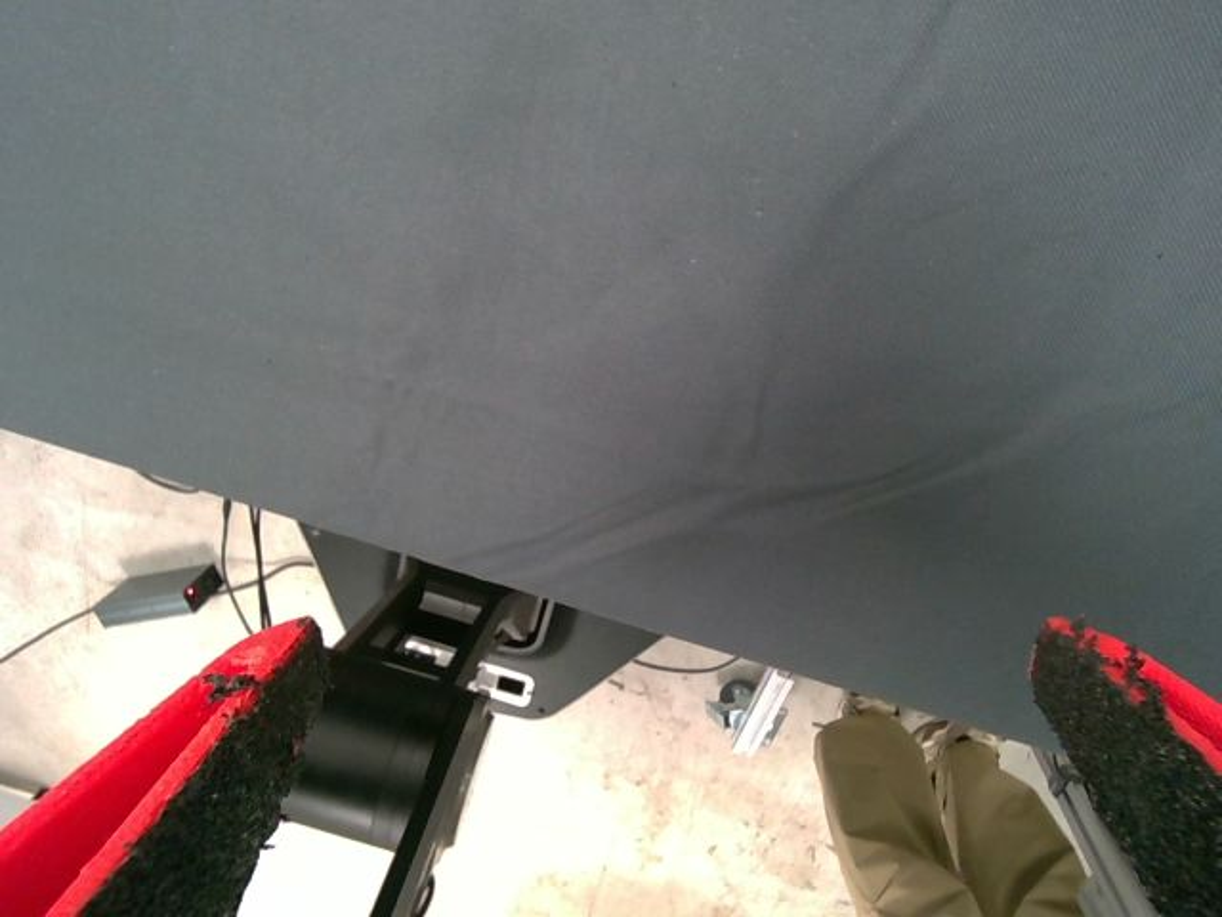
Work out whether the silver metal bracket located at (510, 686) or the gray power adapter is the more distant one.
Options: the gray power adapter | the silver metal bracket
the gray power adapter
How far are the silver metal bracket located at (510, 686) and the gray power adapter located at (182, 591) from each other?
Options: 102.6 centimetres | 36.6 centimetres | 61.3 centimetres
61.3 centimetres
